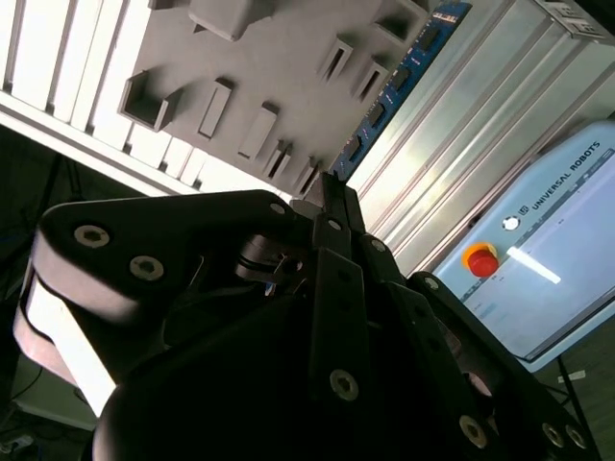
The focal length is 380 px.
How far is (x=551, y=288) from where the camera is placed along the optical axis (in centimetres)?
44.7

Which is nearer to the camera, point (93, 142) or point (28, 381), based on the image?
point (93, 142)

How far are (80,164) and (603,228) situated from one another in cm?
141.5

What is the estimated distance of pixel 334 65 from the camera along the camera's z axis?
0.333 m

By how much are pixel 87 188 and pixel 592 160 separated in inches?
56.05

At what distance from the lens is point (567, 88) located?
352 mm

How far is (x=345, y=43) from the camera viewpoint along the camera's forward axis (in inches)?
12.21

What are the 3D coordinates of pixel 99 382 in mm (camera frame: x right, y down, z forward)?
(-36, 27, 66)

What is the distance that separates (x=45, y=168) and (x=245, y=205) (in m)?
1.468

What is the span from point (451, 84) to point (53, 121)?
1.294ft

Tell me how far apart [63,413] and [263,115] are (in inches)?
85.25

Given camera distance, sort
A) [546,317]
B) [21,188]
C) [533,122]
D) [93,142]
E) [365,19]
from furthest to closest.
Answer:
1. [21,188]
2. [546,317]
3. [93,142]
4. [533,122]
5. [365,19]

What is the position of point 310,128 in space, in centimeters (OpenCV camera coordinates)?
(0.4, -9.8, 37.3)

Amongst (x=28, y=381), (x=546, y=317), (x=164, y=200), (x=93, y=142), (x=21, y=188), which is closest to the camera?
(x=164, y=200)

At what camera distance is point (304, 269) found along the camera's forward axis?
0.109m

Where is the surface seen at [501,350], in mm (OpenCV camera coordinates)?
(54, 34, 105)

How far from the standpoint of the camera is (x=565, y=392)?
1.756 meters

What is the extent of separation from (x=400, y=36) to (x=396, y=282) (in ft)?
0.835

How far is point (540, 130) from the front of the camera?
373mm

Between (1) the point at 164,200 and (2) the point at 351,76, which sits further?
(2) the point at 351,76

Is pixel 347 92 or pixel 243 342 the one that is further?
pixel 347 92

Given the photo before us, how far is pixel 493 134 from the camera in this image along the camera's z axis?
37.7 cm

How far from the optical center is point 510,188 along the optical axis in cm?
37.5
